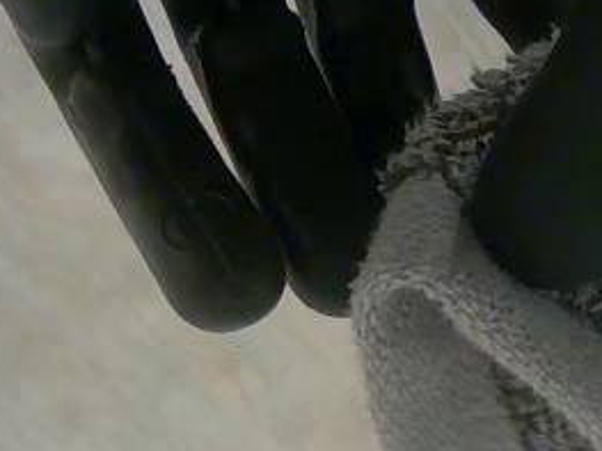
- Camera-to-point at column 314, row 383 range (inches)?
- approx. 25.7 inches
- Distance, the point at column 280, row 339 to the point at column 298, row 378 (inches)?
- approx. 1.2 inches
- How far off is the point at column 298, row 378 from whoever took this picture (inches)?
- approx. 25.7 inches
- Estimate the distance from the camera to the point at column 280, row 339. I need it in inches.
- approx. 25.6 inches
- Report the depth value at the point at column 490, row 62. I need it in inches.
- approx. 26.3 inches
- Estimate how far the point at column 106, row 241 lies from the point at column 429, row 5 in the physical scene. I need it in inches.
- approx. 11.1 inches
